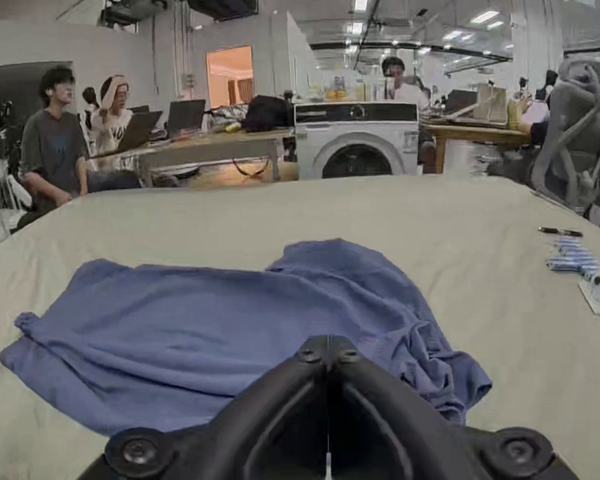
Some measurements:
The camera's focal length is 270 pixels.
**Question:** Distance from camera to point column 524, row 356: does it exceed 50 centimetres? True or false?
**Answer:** false

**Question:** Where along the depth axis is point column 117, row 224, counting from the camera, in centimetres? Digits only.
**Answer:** 71.1

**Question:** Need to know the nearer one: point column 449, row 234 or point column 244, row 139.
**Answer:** point column 449, row 234

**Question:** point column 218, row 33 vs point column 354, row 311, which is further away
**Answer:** point column 218, row 33

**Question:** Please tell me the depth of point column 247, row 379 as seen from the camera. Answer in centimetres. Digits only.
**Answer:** 25.9

